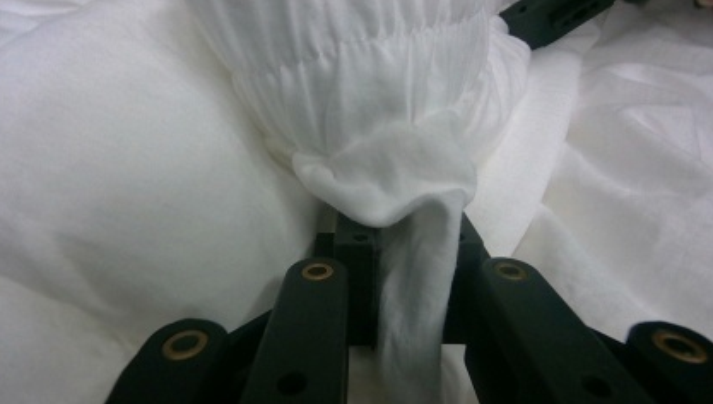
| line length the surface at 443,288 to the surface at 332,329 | 2.7 cm |
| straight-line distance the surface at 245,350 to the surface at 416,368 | 3.4 cm |
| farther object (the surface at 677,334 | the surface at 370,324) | the surface at 370,324 |
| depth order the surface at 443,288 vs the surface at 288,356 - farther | the surface at 443,288 |
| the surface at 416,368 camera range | 7.6 cm |
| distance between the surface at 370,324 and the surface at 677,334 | 5.4 cm |
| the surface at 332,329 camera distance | 6.1 cm |
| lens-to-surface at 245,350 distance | 6.6 cm |
